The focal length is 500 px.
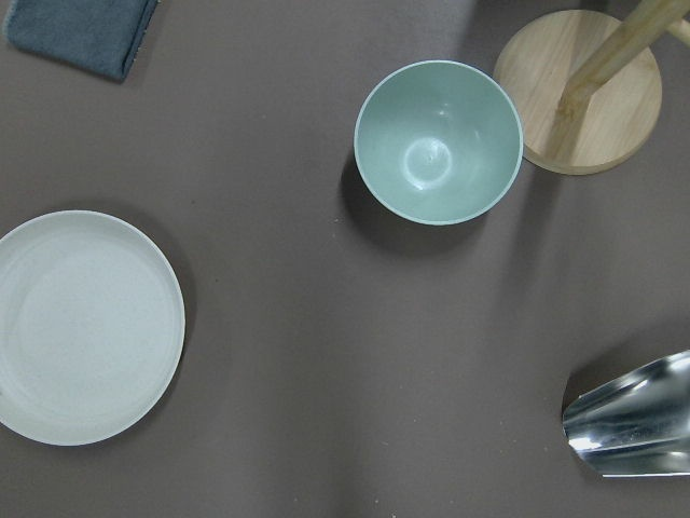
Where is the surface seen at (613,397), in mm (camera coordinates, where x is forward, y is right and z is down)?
(408, 219, 115)

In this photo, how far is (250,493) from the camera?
16.98 inches

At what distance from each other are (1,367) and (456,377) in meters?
0.397

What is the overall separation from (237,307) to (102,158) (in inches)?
7.41

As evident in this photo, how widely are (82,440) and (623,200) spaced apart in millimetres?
513

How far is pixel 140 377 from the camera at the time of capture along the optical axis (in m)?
0.434

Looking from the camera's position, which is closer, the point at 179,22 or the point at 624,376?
the point at 624,376

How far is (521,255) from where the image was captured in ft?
1.450

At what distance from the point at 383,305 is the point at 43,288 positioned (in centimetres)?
30.4

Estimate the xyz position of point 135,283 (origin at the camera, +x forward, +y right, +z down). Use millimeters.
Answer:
(445, -188, 23)

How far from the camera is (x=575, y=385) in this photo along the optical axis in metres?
0.431

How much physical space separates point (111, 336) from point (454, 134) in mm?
352

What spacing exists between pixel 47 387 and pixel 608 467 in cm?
48.3

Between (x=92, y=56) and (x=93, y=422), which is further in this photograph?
(x=92, y=56)

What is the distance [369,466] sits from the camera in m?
0.431

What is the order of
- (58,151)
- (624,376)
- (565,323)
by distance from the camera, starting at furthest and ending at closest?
1. (58,151)
2. (565,323)
3. (624,376)

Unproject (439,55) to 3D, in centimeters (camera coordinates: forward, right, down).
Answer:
(46.0, 8.6, -18.6)

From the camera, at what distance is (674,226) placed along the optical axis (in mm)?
440

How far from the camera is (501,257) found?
44.2 cm

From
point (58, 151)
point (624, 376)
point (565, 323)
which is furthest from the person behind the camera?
point (58, 151)

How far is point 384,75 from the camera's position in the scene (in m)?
0.460

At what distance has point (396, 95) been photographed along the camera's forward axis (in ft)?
1.369

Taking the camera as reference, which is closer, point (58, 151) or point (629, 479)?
point (629, 479)
